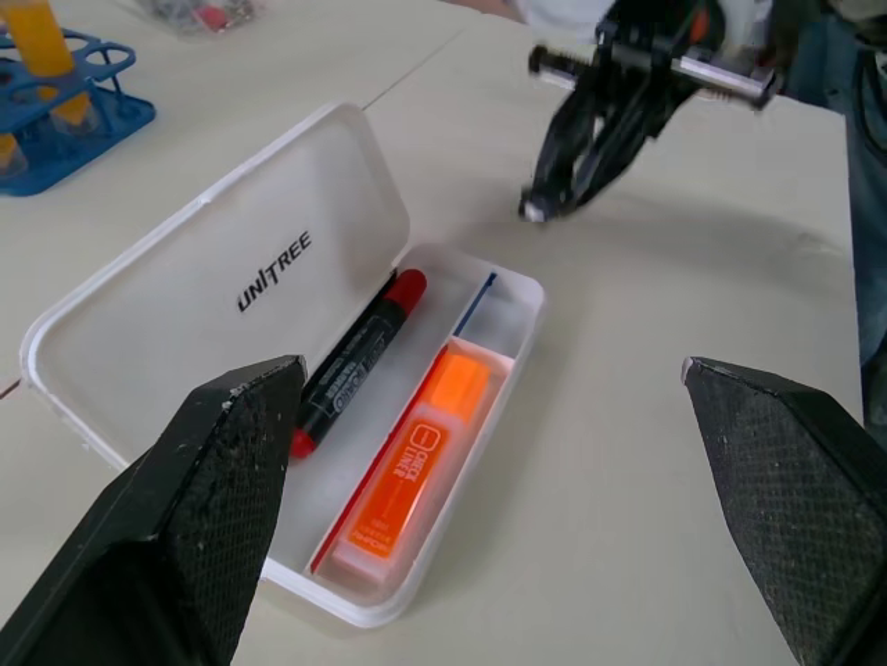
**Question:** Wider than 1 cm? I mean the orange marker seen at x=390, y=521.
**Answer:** Yes.

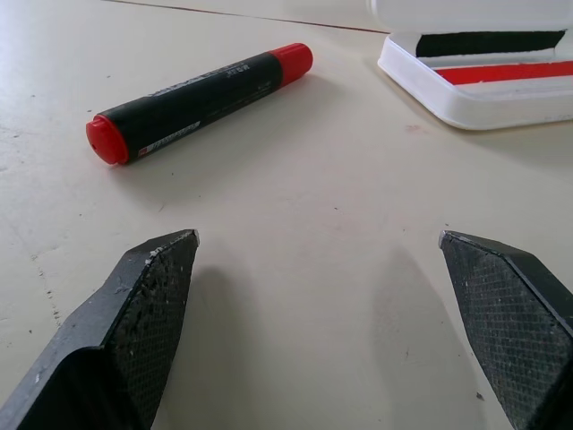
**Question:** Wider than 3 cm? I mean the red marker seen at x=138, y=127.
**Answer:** No.

